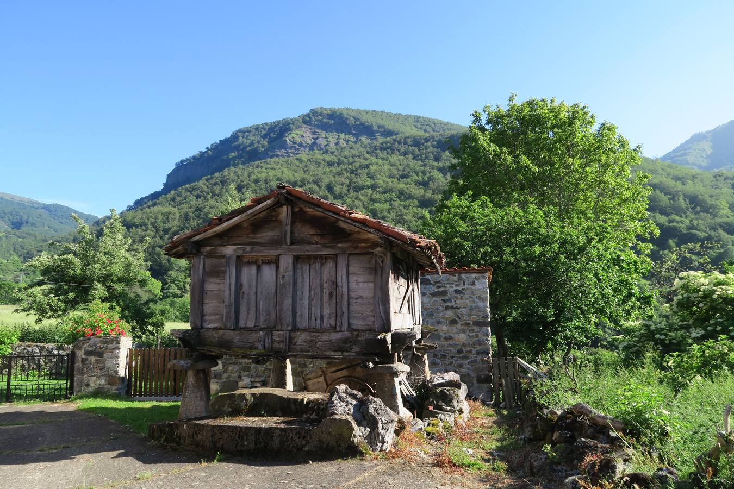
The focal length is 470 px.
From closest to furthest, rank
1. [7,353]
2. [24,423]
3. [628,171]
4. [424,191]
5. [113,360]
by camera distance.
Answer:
1. [24,423]
2. [113,360]
3. [7,353]
4. [628,171]
5. [424,191]

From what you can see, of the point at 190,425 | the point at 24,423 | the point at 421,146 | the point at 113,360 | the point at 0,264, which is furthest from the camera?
the point at 421,146

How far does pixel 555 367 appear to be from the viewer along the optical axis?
28.4 ft

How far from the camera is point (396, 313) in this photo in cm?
761

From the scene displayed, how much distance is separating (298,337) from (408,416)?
2060 millimetres

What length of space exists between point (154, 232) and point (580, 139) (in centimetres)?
4115

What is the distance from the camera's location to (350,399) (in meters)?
5.98

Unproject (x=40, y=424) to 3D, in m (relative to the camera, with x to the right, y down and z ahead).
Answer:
(-5.76, 3.18, 8.28)

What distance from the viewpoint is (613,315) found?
16344mm

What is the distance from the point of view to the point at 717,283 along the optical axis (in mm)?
10961

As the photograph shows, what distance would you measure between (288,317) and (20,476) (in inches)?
145

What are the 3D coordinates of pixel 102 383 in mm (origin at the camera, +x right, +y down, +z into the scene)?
(-6493, 3410, 11523)

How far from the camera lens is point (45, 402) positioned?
10867 millimetres

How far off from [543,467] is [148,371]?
32.7 ft

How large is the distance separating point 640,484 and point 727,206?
51.7 m

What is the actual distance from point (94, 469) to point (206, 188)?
60508 millimetres

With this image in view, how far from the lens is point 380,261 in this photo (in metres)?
7.12

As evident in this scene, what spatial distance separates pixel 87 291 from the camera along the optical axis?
21.6 meters

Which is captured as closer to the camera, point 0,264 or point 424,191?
point 0,264

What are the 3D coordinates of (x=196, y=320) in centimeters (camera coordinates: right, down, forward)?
(-277, 124, 761)

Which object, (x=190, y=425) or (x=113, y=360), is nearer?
(x=190, y=425)

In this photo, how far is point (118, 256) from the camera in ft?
73.8
